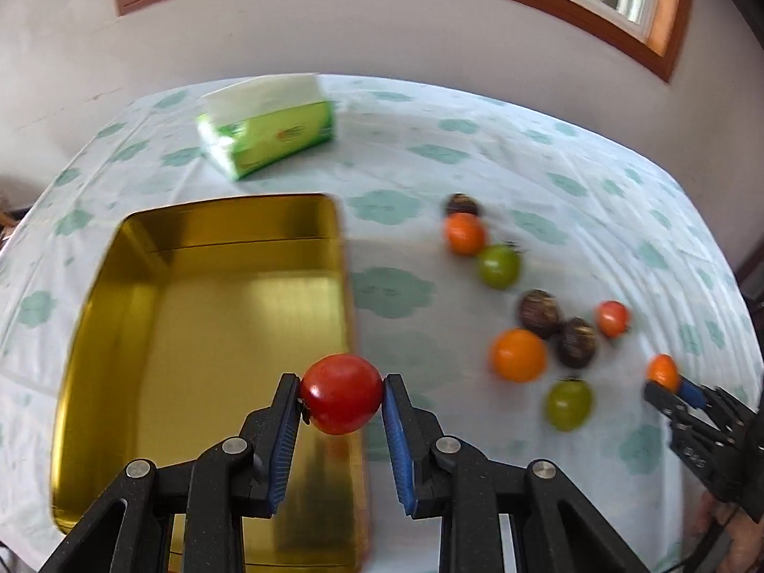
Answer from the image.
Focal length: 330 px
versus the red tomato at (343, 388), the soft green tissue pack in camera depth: farther
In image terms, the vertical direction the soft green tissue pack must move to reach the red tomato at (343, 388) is down.
